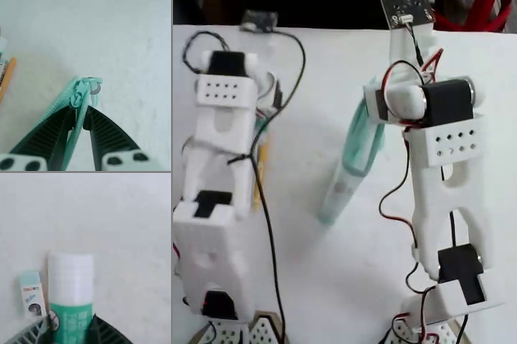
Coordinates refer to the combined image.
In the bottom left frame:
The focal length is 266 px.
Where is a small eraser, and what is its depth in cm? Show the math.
Pixel: (29, 293)
Endpoints: (28, 271), (35, 316)
Size in the image = √((35 − 28)² + (316 − 271)²) = 46 px
Physical size ≈ 3.7 cm
Depth = focal length × physical size ÷ size in the image = 266 × 3.7 ÷ 46 = 21.4 cm
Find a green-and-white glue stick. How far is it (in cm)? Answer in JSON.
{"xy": [70, 336], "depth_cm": 12.7}
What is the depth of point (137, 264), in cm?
21.2
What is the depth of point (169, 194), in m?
0.205
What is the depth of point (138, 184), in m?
0.203
